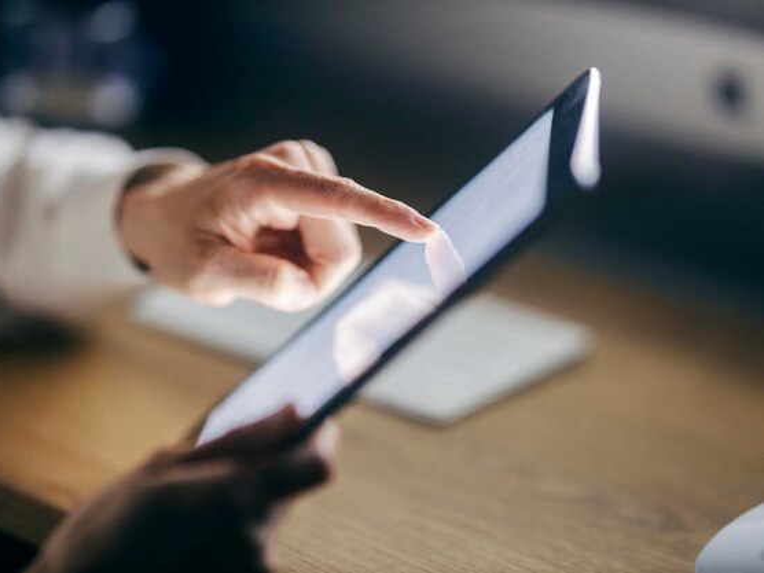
Q: Give the true size of the tablet at x=426, y=270 along its longest axis. In cm, please. Reply in plain English.
A: In the real world, the longest dimension of the tablet at x=426, y=270 is about 19.5 cm.
Q: I need to know which is nearer the camera, the tablet at x=426, y=270 or the blurred white keyboard at x=422, y=371. Reply in plain English.
A: Looking at the tablet at x=426, y=270 and the blurred white keyboard at x=422, y=371, the camera sits closer to the tablet.
